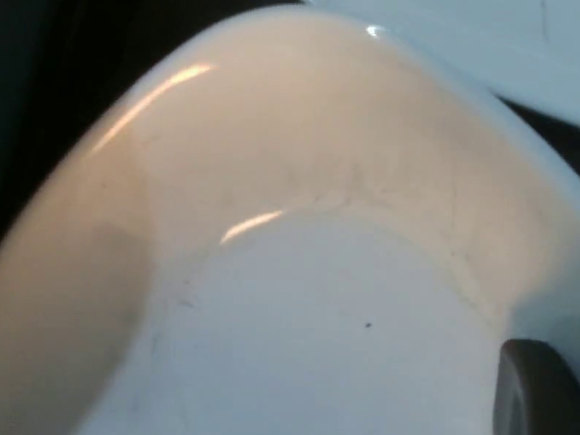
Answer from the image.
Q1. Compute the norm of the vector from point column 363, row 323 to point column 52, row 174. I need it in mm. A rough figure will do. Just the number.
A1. 67

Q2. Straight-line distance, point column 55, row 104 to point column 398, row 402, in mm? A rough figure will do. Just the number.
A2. 96

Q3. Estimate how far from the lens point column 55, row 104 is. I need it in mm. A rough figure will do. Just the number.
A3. 148

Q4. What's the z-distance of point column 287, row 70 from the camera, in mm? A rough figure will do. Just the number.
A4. 116

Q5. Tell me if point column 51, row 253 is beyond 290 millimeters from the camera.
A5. No.

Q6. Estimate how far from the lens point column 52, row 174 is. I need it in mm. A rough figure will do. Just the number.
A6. 134

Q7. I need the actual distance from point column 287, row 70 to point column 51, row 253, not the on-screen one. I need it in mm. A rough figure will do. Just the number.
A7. 59

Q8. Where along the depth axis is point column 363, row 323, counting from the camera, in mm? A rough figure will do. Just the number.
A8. 130

